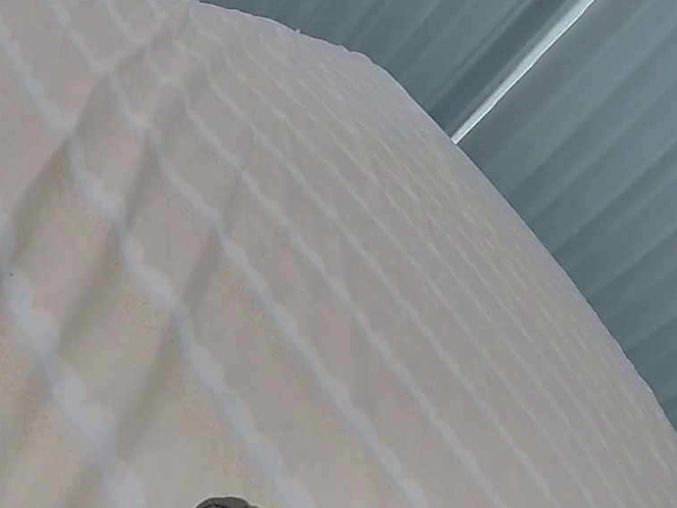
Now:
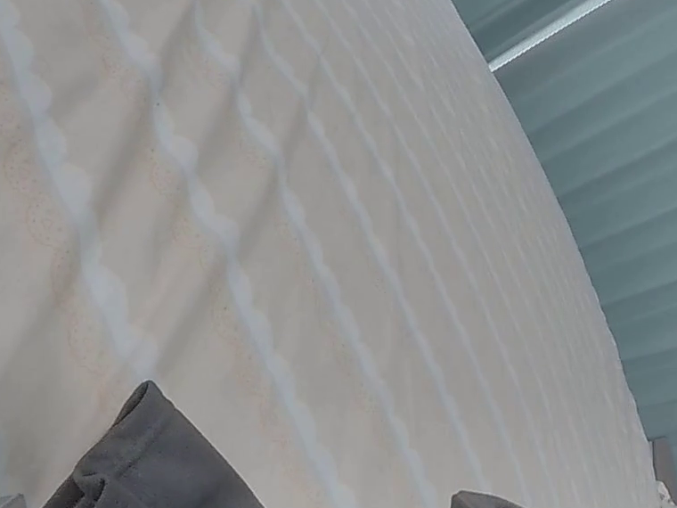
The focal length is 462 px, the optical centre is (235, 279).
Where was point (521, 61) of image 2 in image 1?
[486, 123]
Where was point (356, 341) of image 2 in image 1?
out of view
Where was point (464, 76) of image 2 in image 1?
[424, 155]
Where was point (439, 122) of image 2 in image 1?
[401, 212]
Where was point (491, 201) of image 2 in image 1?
[478, 284]
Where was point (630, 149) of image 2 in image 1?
[615, 183]
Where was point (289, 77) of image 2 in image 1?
[196, 204]
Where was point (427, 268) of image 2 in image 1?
[406, 394]
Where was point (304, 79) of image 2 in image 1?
[218, 203]
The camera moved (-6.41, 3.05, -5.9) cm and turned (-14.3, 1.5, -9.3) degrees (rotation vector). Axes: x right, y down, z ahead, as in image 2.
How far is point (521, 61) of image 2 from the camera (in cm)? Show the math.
Match in image 1: (486, 123)
Lens distortion: too large to triangulate
Depth ≈ 120.8 cm
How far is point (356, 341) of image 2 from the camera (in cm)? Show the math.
Match in image 1: out of view, so can't triangulate
Depth ≈ 30.3 cm
